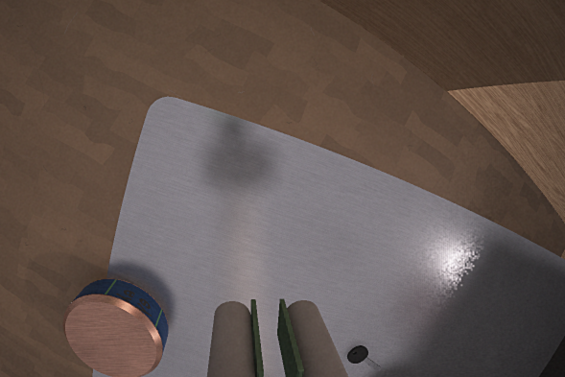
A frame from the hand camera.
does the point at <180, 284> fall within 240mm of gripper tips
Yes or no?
yes
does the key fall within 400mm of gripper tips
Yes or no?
yes
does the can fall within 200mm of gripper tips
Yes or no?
yes
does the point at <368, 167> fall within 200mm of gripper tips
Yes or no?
yes
